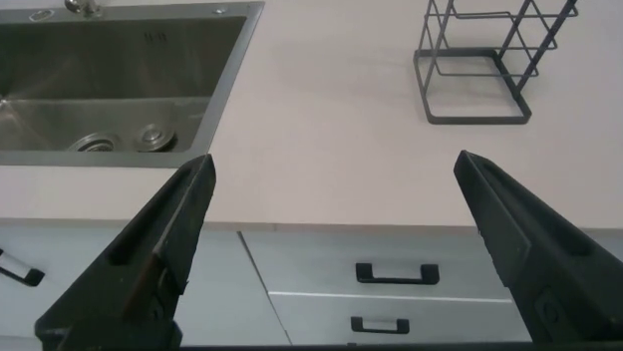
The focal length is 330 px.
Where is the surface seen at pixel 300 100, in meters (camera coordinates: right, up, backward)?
(-0.015, 0.099, -0.431)

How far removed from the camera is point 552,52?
0.499 metres

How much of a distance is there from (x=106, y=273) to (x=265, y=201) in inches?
9.81

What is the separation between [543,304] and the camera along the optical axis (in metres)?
0.081

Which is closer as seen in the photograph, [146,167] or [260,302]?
[146,167]

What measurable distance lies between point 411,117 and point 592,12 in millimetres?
490

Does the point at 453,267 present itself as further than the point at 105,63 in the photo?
No

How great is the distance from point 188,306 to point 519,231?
606 mm

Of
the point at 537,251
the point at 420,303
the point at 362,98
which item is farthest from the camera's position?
the point at 420,303

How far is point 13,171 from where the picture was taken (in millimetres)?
372

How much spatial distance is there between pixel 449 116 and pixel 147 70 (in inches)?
24.24

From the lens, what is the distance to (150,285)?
0.078 metres

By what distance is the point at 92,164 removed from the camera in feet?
1.209

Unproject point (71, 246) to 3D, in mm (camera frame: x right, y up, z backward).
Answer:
(-295, -88, -395)

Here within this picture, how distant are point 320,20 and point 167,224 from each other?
23.01 inches

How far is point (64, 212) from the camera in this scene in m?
0.329

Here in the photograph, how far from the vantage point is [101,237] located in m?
0.370

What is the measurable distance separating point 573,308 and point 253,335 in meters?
0.768

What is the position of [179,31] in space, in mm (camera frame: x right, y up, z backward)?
(-257, 281, -635)

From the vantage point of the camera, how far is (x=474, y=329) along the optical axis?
0.618m

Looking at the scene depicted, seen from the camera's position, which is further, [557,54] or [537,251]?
[557,54]

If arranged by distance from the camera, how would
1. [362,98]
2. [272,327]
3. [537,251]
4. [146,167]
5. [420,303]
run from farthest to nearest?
[272,327]
[420,303]
[362,98]
[146,167]
[537,251]

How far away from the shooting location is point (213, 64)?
66.9 cm
